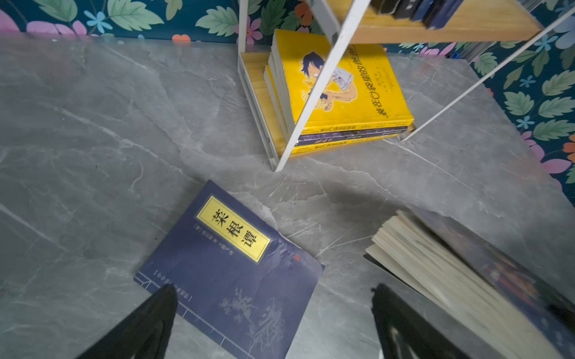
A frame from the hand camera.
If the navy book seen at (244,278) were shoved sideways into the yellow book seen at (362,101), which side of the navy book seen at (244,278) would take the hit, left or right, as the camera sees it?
Right.
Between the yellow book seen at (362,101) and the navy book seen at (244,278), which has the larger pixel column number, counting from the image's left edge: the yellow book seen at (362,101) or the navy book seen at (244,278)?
The yellow book.
